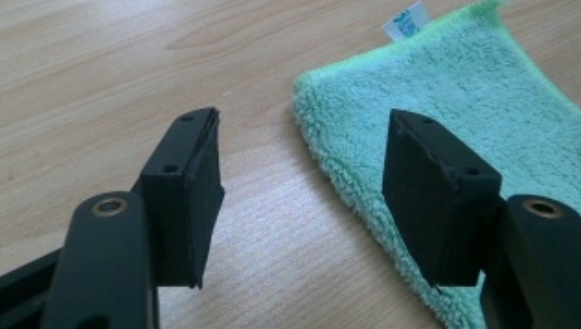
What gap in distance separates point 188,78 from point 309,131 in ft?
0.21

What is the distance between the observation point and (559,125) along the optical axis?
18.5 centimetres

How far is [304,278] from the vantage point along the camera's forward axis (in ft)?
0.49

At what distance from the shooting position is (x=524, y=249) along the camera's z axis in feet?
0.21

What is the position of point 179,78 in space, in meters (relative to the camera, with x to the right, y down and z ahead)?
(-0.051, -0.040, 0.180)

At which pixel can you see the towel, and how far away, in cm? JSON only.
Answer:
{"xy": [475, 102], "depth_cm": 18.7}

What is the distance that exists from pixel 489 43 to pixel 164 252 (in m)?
0.19

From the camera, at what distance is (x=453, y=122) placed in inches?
7.12

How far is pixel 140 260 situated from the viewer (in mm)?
60

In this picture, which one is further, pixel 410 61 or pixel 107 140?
pixel 410 61

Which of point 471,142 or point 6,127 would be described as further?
point 471,142

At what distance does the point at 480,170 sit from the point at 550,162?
0.14m

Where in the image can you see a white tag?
(403,21)

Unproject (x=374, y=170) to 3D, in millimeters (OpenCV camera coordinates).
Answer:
(33, 2, 159)

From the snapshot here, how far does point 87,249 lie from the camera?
6.1cm

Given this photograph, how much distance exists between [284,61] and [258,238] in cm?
8.8

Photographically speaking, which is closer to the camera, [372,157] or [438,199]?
[438,199]

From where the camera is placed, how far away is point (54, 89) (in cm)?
16.8

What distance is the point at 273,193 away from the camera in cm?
16.1
